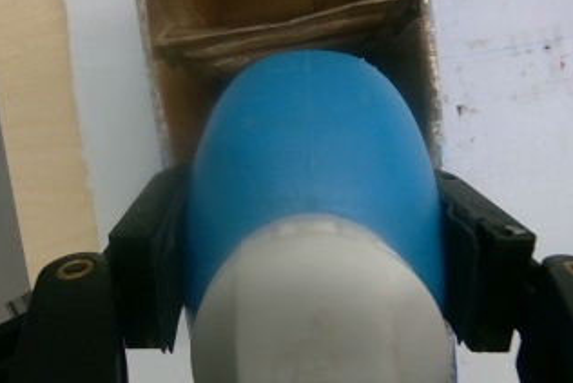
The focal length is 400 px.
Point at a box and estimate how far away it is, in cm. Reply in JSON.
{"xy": [240, 4], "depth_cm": 30.3}
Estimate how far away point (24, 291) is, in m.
1.080
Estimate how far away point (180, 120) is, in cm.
16.7
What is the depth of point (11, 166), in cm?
36.2
